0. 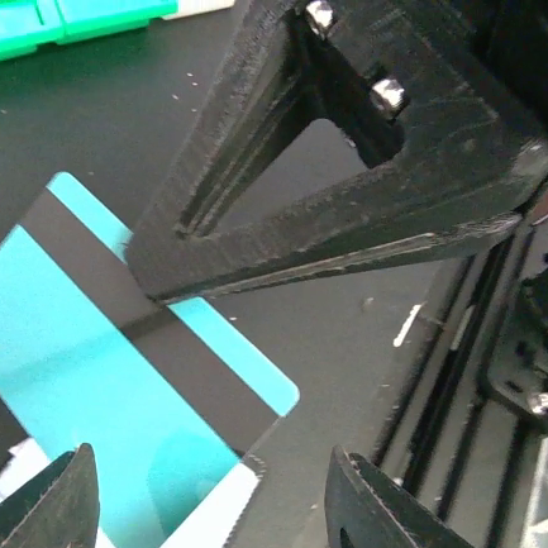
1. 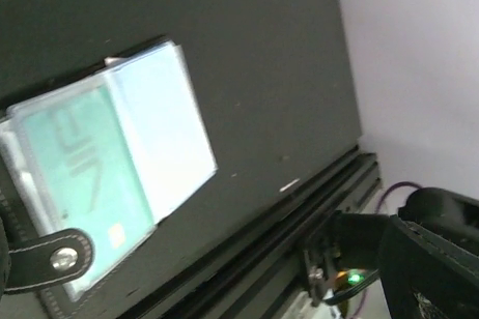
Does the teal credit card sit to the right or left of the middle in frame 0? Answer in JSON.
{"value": "left"}

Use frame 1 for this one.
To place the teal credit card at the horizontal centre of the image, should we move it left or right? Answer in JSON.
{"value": "right"}

